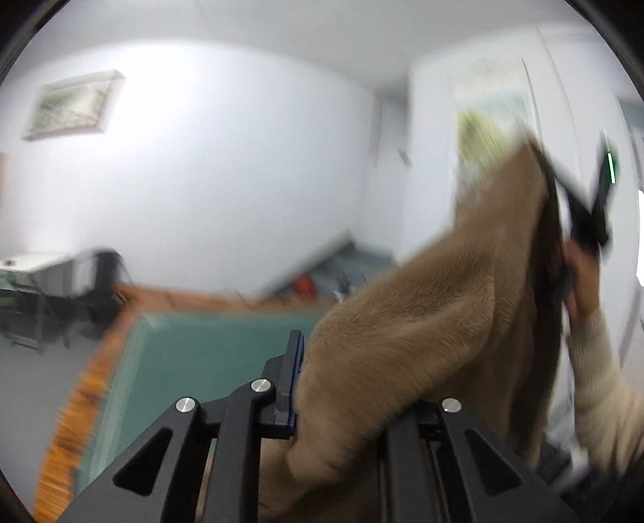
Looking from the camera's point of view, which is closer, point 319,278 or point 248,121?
point 248,121

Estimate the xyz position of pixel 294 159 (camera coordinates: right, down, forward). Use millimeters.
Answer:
(-217, -1093, 2181)

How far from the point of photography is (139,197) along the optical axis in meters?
1.63

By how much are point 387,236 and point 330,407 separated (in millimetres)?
2294

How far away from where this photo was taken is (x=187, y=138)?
1.69 meters

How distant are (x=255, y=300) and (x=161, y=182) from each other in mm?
1405

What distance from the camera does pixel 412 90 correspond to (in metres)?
1.80

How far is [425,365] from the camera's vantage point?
68 mm

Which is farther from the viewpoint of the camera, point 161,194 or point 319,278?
point 319,278

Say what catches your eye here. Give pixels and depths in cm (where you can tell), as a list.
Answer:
- brown fleece garment [423, 322]
- green-topped table [201, 354]: 53.2 cm
- red ball [302, 284]: 239.4 cm

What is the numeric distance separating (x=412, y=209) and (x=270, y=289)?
1493 millimetres

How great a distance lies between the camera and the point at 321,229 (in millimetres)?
2485

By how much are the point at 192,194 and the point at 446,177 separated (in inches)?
80.70

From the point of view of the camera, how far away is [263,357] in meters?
0.59

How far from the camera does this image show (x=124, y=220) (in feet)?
5.26

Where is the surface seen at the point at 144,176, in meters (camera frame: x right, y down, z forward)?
(-1.464, -0.828, 1.602)

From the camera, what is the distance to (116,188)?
1502mm

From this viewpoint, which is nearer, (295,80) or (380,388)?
(380,388)
